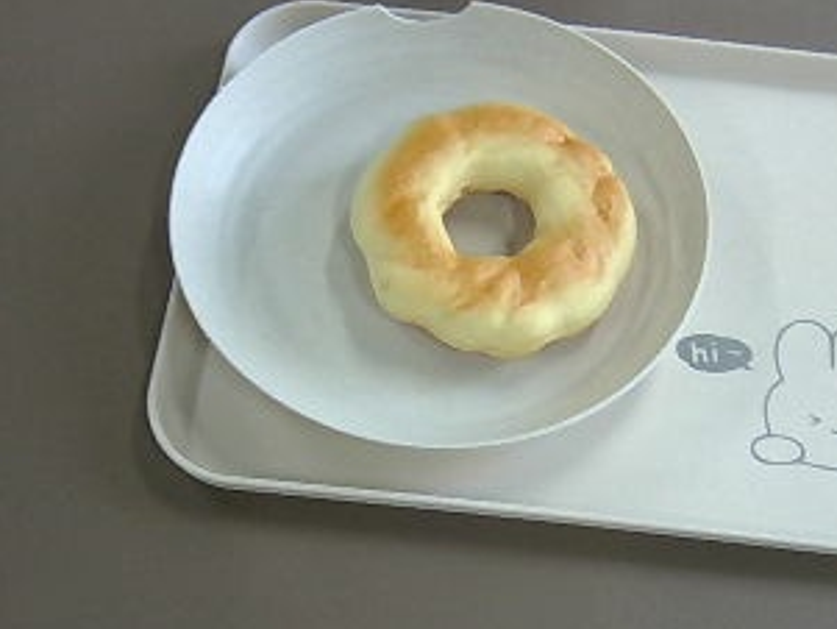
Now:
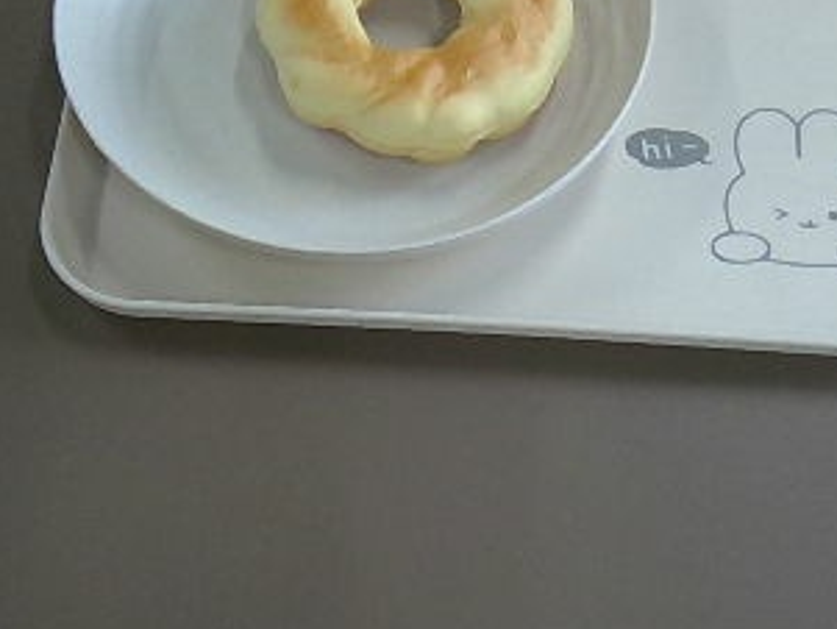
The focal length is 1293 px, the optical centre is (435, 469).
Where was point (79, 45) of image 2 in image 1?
[189, 233]
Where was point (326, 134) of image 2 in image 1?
[410, 329]
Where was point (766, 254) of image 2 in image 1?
[800, 457]
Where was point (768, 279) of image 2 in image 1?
[802, 481]
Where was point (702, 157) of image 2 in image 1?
[745, 363]
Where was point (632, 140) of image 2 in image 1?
[682, 344]
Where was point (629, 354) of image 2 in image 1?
[675, 546]
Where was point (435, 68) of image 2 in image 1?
[512, 277]
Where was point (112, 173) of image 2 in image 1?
[212, 353]
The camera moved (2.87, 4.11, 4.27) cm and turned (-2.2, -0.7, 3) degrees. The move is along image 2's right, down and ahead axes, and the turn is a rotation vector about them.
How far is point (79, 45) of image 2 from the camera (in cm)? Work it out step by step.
In image 1: (189, 233)
Lens distortion: small
With the camera's turn undone = (189, 233) rotated by (2.2, 0.7, -3) degrees = (190, 195)
Shift in y = 195 - 45 = 150 px
Pixels from centre = 195 - 469 = -274 px
Depth = (focal length · move down - pixels from centre · move ahead) / shift = (1293 · 4.11 - (-274) · 4.27) / 150 = (5314.23 - (-1169.98)) / 150 = 6484.21 / 150 = 43.2 cm
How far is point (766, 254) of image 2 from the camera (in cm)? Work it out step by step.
In image 1: (800, 457)
Lens distortion: small
With the camera's turn undone = (800, 457) rotated by (2.2, 0.7, -3) degrees = (815, 388)
Shift in y = 388 - 254 = 134 px
Pixels from centre = 388 - 469 = -81 px
Depth = (focal length · move down - pixels from centre · move ahead) / shift = (1293 · 4.11 - (-81) · 4.27) / 134 = (5314.23 - (-345.87)) / 134 = 5660.1 / 134 = 42.2 cm
